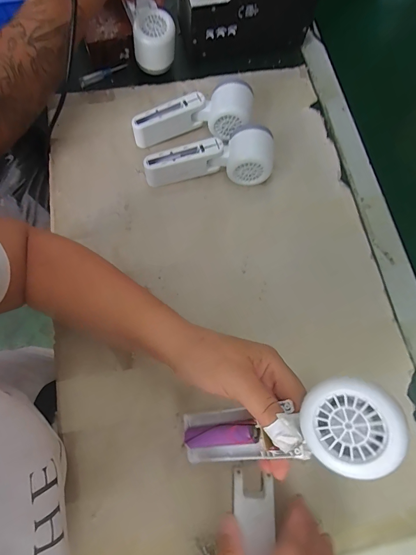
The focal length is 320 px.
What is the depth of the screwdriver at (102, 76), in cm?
48.8
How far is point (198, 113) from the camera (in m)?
0.409
